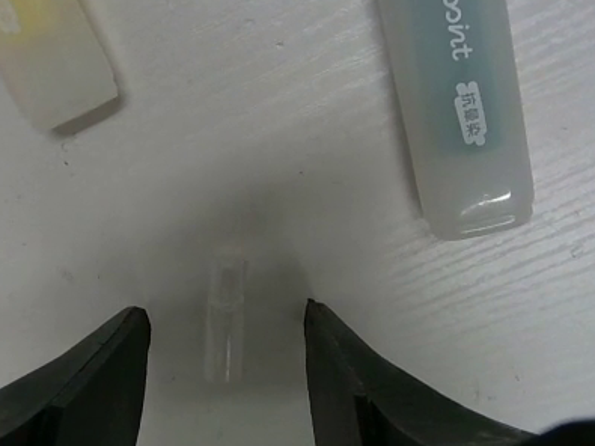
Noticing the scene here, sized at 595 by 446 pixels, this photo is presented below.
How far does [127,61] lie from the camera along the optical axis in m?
0.14

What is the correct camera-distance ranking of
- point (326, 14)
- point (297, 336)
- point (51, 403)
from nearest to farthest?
1. point (51, 403)
2. point (326, 14)
3. point (297, 336)

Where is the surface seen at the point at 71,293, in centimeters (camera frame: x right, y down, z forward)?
(-6.1, 1.9, 15.4)

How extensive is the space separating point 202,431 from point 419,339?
6.6 centimetres

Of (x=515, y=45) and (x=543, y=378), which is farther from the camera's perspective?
(x=543, y=378)

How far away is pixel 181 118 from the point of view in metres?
0.14

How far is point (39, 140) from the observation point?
14.2 centimetres

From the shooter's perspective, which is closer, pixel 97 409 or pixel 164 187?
pixel 97 409

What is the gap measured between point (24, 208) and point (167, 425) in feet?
0.24

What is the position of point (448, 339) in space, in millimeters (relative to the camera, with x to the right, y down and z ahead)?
(38, 30, 155)

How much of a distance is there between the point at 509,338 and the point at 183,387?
8.7 centimetres

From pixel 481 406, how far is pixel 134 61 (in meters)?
0.12

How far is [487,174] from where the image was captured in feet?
0.43

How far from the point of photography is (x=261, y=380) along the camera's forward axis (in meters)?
0.16

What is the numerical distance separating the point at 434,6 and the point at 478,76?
1.6 cm

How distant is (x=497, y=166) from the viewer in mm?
130

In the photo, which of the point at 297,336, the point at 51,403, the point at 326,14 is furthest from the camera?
the point at 297,336

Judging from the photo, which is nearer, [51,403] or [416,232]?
[51,403]

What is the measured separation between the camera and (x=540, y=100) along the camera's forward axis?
0.14 metres

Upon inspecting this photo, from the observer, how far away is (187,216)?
0.15 m

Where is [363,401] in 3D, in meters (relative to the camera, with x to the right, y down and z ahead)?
(0.009, 0.025, 0.085)

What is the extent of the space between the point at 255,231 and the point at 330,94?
3.7cm

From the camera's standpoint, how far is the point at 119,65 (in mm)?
136
